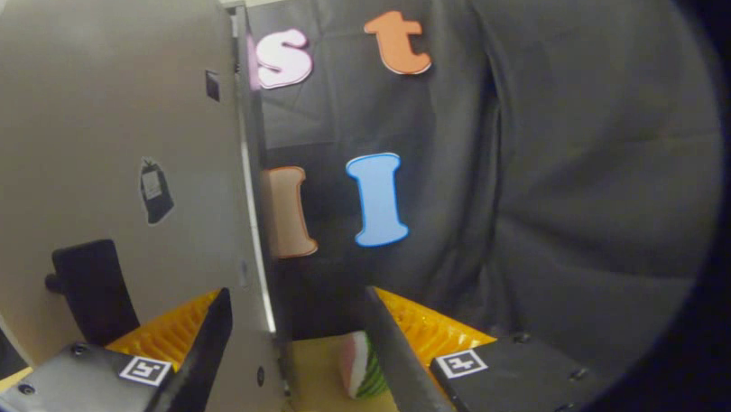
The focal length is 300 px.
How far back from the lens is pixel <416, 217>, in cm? 88.1 centimetres
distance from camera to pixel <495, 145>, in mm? 835 millimetres
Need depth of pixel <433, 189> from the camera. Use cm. 86.4 centimetres
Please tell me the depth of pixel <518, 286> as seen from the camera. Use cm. 78.9 centimetres
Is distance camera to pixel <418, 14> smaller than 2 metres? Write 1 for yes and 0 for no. 1
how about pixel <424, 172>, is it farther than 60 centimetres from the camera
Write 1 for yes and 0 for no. 1
